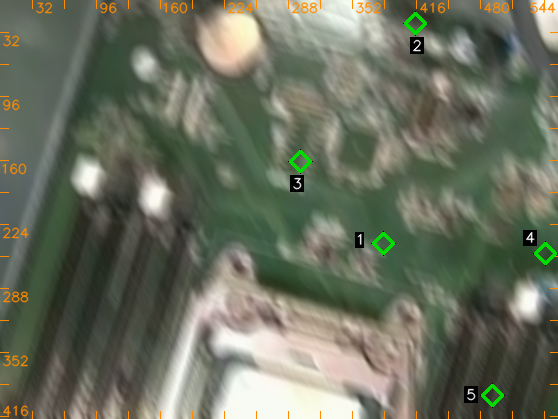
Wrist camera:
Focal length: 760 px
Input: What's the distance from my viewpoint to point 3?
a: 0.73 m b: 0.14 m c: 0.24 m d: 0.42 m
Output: c: 0.24 m
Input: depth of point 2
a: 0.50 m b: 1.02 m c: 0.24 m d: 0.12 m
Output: c: 0.24 m
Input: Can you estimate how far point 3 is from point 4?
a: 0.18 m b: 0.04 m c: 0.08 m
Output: c: 0.08 m
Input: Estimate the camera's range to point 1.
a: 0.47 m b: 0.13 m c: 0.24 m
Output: c: 0.24 m
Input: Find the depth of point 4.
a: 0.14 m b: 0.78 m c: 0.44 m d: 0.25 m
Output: d: 0.25 m
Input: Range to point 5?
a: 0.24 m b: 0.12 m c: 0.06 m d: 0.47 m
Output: a: 0.24 m
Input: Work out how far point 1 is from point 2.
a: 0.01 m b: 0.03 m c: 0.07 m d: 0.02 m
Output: c: 0.07 m
